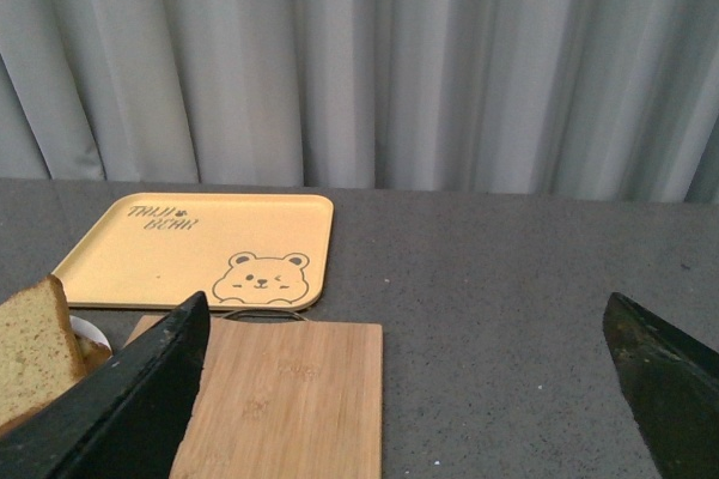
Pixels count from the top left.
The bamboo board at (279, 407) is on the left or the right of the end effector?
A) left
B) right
A
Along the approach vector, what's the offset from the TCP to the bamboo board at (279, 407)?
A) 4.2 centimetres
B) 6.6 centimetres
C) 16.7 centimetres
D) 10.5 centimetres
C
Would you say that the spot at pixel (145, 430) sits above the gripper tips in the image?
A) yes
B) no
B
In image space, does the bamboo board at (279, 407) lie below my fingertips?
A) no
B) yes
B
